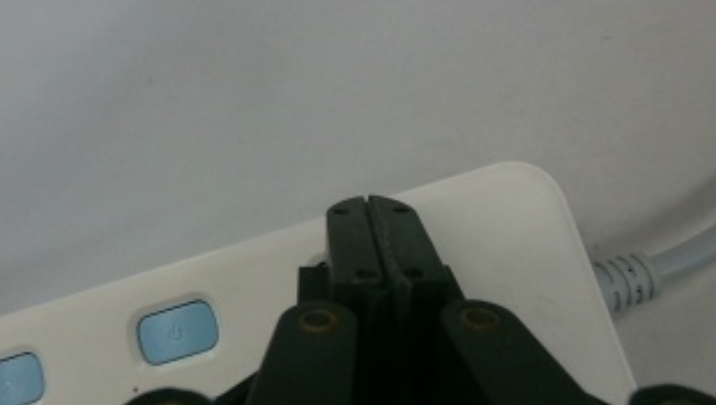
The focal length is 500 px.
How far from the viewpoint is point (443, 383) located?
0.073 m

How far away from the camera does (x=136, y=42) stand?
15.4cm

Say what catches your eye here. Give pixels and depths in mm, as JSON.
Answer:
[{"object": "power strip", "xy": [242, 309], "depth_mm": 113}]

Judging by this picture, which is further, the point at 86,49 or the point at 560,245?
the point at 86,49

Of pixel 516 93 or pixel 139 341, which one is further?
pixel 516 93

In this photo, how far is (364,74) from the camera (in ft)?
0.499

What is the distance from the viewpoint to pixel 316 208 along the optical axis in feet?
0.479

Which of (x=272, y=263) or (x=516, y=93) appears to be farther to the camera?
(x=516, y=93)

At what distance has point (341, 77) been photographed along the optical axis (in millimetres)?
152

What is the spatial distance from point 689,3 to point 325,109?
113mm

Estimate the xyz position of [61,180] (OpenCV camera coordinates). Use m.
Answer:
(-0.091, -0.007, 0.148)

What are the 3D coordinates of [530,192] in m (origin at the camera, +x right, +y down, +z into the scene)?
(0.040, -0.002, 0.118)

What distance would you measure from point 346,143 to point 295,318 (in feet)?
0.279

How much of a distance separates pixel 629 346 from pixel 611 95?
7.1 centimetres

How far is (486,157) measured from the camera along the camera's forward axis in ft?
0.486

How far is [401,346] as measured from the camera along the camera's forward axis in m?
0.077

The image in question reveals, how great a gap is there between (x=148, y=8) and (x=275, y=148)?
0.207 feet

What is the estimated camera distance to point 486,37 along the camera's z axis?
154mm
